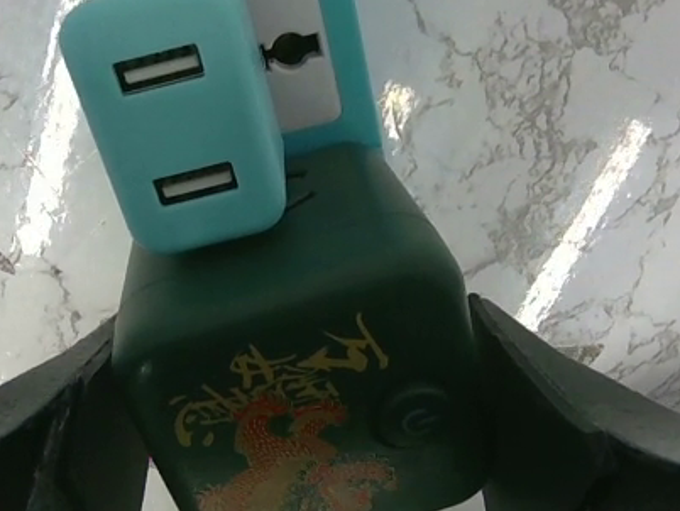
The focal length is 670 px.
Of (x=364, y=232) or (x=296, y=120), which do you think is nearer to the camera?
(x=364, y=232)

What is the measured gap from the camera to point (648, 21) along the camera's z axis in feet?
0.581

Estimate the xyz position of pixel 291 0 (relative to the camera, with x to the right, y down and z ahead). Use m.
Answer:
(-0.009, -0.049, 0.126)

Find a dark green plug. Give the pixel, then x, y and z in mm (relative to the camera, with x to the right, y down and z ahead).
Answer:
[298, 383], at (-6, 20, 103)

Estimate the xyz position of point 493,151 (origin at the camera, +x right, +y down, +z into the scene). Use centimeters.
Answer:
(4.4, -3.0, 18.9)

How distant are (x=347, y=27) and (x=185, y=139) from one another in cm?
4.9

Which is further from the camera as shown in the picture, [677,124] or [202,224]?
[677,124]

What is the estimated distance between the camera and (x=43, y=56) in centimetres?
16.0

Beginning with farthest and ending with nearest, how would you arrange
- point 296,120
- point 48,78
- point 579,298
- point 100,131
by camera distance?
point 579,298
point 48,78
point 296,120
point 100,131

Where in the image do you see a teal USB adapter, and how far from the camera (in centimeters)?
(178, 104), 9.8 centimeters

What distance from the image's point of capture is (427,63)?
17.4 cm

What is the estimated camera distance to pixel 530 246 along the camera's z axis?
206 millimetres

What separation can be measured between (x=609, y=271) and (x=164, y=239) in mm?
158

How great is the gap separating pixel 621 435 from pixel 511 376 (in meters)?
0.033

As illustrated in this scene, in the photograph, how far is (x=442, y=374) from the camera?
0.351 feet

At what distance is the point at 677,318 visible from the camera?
22.8cm

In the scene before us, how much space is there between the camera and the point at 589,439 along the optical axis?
78mm

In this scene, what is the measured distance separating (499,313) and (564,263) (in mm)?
87

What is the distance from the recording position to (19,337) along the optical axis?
0.649 ft
